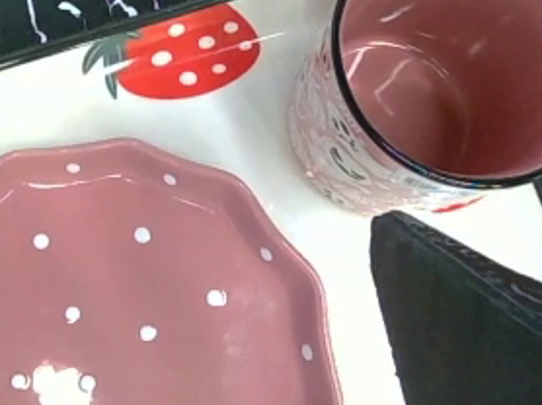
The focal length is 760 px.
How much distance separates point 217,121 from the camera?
13.58 inches

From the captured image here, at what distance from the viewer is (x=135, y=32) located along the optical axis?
13.25 inches

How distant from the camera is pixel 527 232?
1.137ft

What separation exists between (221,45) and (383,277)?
0.220m

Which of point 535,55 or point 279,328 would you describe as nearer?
point 535,55

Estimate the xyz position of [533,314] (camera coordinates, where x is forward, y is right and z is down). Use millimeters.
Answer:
(99, 31, 13)

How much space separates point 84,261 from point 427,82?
0.169 m

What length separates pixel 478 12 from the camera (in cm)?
28.6

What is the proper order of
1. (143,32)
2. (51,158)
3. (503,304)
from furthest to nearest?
(143,32) → (51,158) → (503,304)

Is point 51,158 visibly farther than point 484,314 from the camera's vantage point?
Yes

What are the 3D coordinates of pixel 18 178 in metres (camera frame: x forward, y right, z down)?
(0.317, -0.108, -0.010)

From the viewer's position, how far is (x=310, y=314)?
32.2 cm

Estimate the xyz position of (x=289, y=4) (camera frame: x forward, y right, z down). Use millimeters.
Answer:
(346, 8, -91)

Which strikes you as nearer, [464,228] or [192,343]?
[192,343]

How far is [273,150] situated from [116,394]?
125mm

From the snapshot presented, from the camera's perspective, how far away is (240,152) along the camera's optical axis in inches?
13.55

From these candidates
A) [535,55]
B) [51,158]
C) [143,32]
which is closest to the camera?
[535,55]

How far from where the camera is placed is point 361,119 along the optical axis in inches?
9.08

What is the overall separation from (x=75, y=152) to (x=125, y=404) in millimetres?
107

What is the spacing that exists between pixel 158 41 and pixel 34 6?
0.065 meters

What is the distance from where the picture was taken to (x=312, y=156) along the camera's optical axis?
305mm

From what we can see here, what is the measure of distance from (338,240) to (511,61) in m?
0.106

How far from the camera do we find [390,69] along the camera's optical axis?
34.4cm
